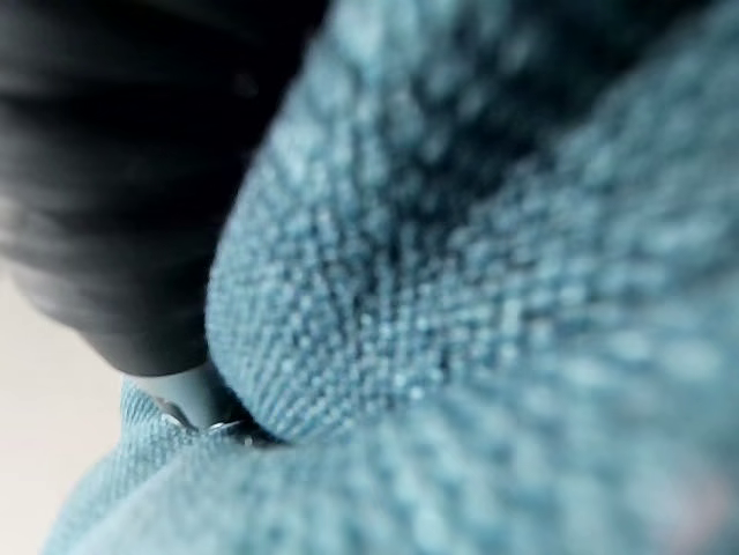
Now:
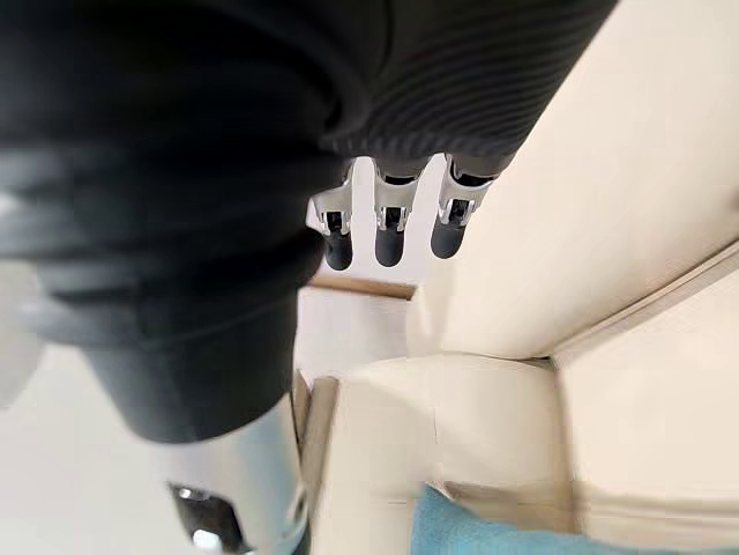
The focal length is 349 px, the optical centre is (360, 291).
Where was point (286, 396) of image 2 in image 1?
on the gripper
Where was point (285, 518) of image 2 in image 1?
moved
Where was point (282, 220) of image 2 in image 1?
on the gripper
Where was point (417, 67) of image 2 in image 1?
moved
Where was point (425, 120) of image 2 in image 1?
moved
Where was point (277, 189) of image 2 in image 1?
on the gripper
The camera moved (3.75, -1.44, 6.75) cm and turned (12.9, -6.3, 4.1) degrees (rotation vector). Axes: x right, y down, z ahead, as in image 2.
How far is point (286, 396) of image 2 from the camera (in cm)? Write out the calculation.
In image 1: it moves with the camera, so can't triangulate
Estimated depth: about 8.0 cm
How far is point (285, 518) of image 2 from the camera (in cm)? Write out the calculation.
In image 1: it moved, so can't triangulate
Estimated depth: about 8.4 cm
